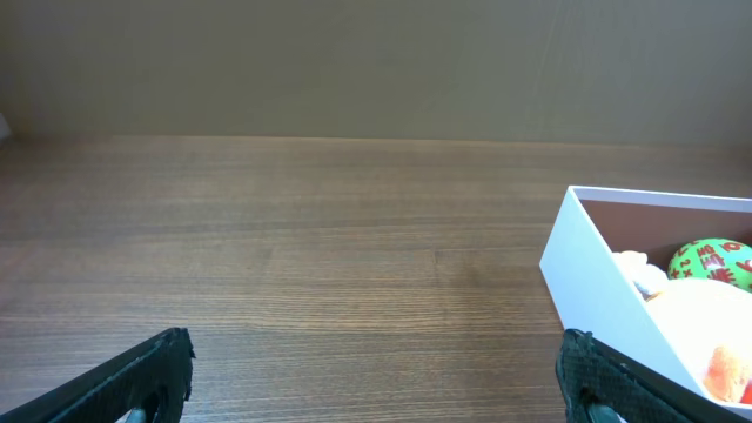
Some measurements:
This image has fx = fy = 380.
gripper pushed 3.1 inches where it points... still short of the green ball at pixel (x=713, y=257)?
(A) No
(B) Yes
B
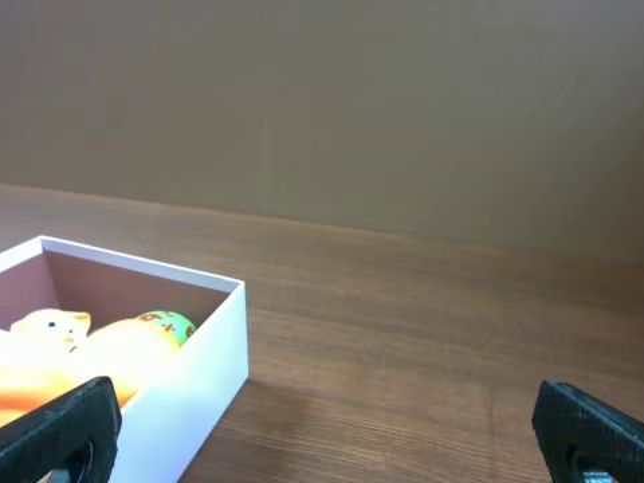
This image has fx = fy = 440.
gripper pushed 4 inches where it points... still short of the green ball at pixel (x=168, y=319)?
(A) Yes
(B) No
A
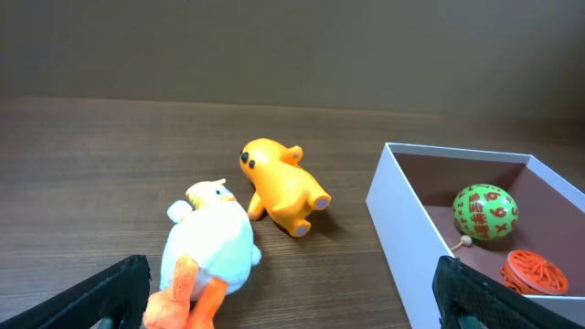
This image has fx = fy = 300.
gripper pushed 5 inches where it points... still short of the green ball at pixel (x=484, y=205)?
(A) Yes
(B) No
A
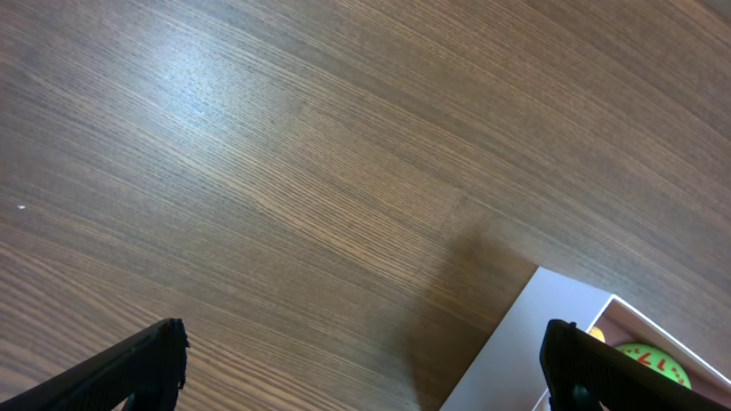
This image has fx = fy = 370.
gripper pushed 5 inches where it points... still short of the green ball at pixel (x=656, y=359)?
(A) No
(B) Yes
B
